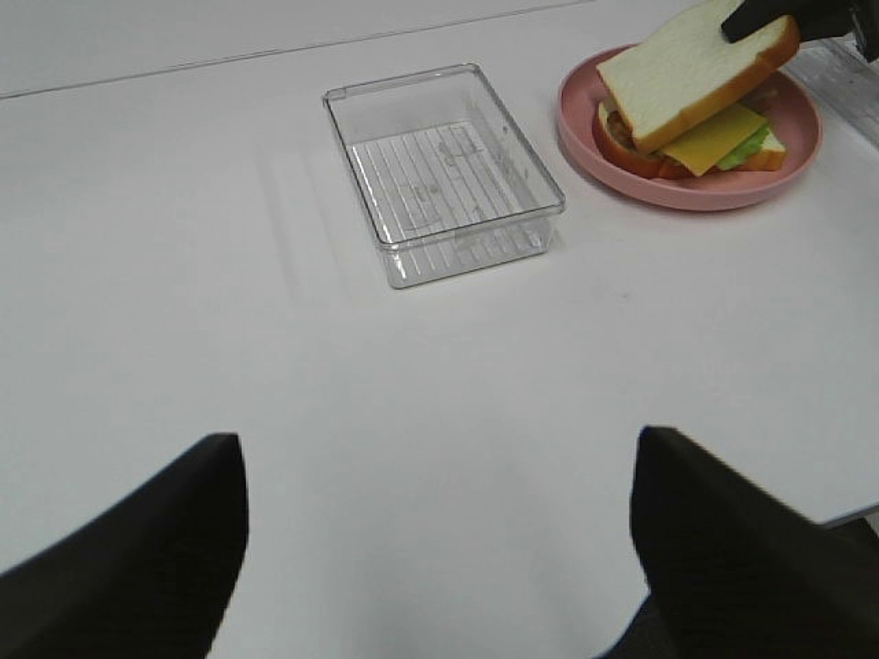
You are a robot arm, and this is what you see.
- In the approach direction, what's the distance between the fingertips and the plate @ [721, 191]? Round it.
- 0.39m
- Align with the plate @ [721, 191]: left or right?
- right
